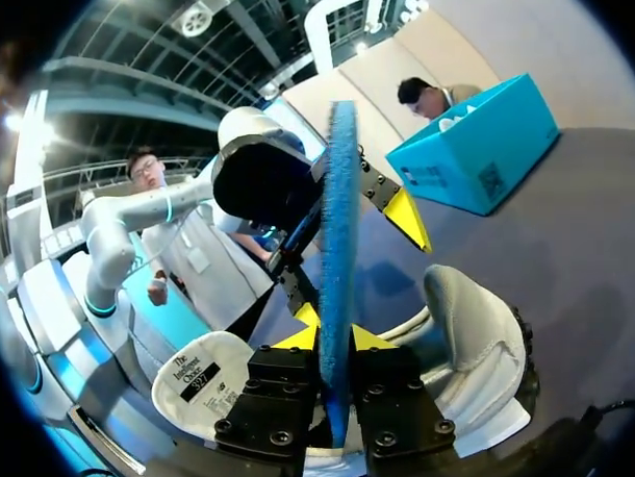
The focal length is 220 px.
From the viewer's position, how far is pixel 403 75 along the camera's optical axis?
5.434 ft

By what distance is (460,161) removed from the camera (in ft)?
0.782

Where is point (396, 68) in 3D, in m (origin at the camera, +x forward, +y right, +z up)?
(1.638, 0.755, 1.762)

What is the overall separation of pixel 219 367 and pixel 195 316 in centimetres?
266.7

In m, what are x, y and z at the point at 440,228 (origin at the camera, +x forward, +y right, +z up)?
(0.335, 0.212, 0.019)

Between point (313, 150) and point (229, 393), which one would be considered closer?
point (229, 393)

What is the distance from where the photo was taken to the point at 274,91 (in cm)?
451.2

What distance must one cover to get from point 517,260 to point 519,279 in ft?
0.090

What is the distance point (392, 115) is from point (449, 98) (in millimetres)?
1114

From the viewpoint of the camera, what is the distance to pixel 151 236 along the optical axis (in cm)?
76.2

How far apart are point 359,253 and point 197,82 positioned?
5.139 meters

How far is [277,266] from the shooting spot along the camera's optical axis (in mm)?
199

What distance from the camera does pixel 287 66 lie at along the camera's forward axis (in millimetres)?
4192

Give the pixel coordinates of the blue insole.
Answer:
(339,240)

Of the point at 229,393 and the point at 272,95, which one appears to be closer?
the point at 229,393

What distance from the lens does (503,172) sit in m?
0.230

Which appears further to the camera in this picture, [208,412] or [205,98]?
[205,98]

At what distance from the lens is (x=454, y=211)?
0.340 meters
